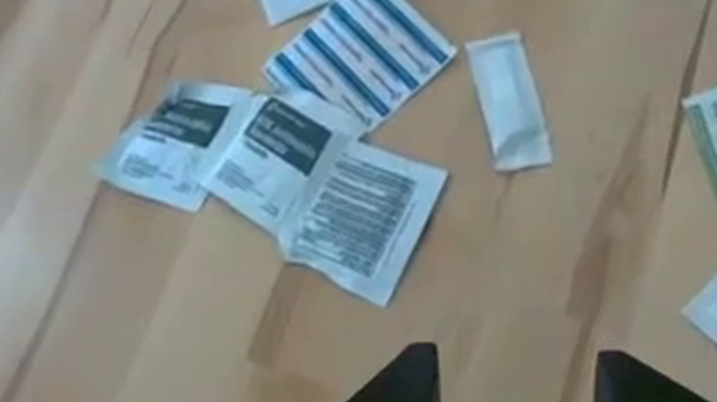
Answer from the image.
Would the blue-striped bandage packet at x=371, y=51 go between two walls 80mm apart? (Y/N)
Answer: Y
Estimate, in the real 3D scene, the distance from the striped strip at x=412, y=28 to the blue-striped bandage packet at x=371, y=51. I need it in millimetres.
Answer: 19
